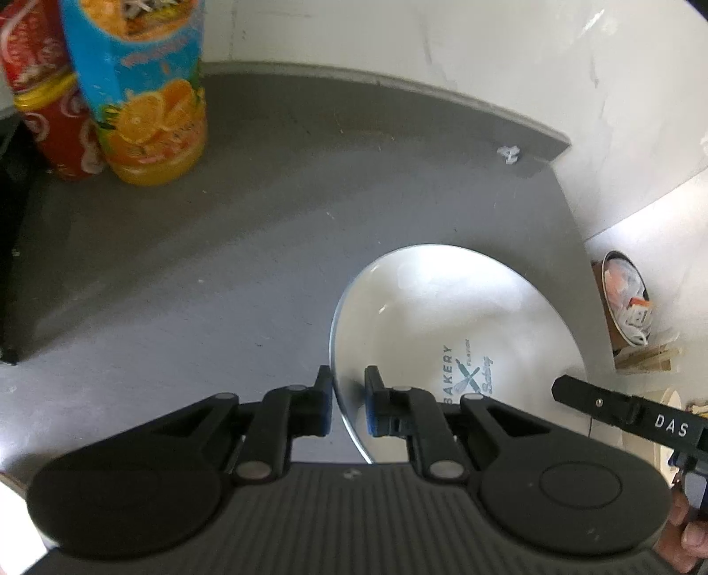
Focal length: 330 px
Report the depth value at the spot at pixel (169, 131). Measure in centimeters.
~16.0 centimetres
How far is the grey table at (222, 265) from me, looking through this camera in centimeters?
~20.3 centimetres
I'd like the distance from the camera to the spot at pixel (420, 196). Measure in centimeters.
~26.8 centimetres
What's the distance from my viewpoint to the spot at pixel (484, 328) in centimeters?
~19.2 centimetres
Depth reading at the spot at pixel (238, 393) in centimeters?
~18.3 centimetres
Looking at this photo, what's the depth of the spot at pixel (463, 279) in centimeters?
~19.4 centimetres
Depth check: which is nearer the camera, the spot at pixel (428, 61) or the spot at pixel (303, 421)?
The spot at pixel (303, 421)
